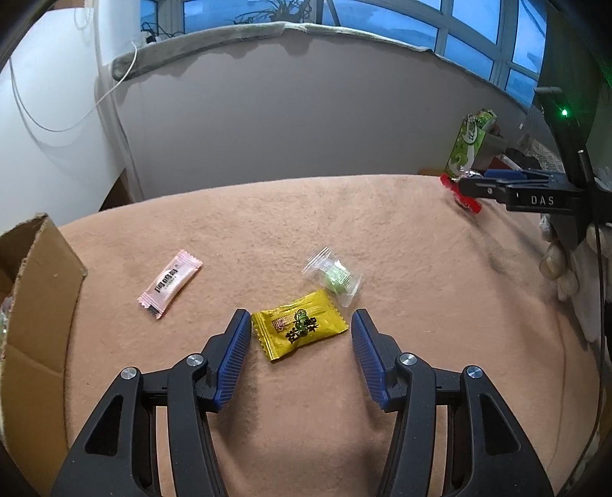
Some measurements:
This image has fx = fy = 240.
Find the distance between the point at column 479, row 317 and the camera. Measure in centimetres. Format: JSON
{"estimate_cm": 13.1}
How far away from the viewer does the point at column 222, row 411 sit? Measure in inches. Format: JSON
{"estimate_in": 3.7}
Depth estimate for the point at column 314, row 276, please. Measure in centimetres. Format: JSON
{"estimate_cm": 14.4}
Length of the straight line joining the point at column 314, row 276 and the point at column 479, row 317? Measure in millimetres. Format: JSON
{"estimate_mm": 126}
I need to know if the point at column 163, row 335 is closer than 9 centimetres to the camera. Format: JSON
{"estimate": false}
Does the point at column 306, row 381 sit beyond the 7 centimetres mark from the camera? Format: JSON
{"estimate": true}
